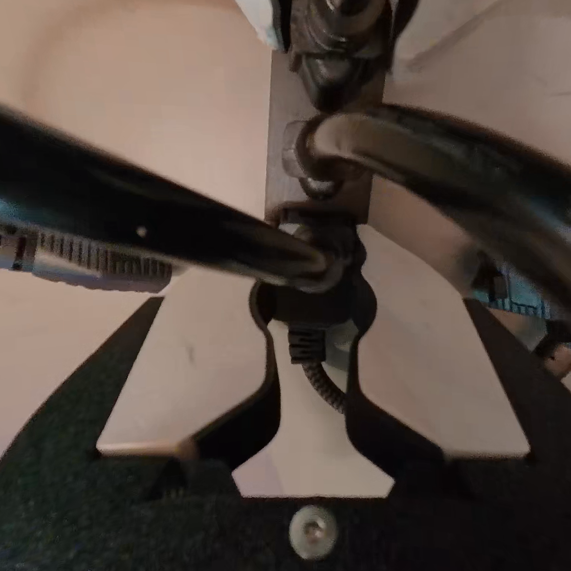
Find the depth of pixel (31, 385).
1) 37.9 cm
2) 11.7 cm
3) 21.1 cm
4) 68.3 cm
3)
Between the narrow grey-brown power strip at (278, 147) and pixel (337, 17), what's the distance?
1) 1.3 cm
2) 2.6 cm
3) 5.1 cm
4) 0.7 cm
3)
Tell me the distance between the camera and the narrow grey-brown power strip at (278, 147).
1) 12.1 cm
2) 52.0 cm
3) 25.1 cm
1)
